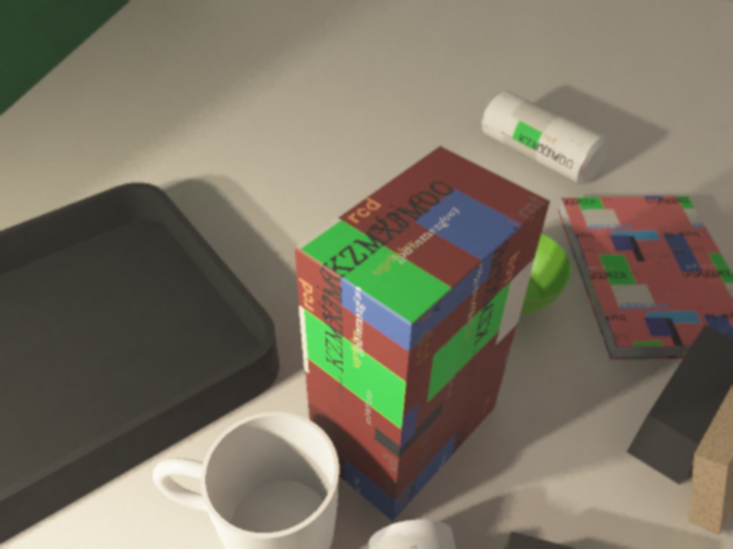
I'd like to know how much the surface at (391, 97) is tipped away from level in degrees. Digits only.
0
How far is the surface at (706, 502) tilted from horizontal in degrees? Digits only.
90
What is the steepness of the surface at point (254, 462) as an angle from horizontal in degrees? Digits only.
86
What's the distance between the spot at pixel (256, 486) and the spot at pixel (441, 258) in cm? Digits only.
23.5
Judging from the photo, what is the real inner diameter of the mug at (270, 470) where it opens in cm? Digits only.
7.6
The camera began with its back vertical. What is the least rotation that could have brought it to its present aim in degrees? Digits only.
46
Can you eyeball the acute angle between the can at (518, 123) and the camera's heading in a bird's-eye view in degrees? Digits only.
45
